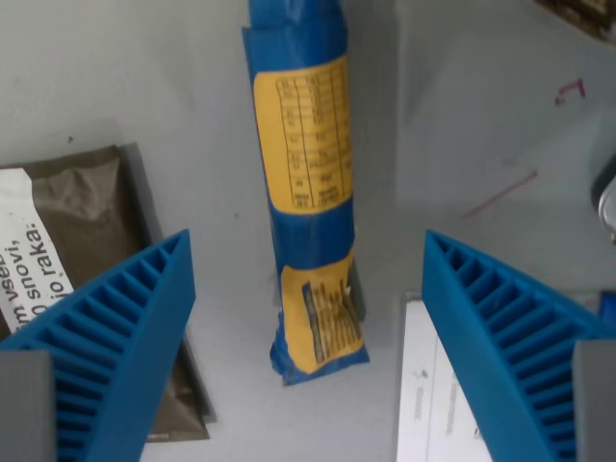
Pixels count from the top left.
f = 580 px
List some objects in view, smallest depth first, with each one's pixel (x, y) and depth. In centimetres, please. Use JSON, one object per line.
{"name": "blue and yellow tube", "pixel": [295, 50], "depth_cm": 17.8}
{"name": "brown plastic packet", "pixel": [83, 202], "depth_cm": 23.0}

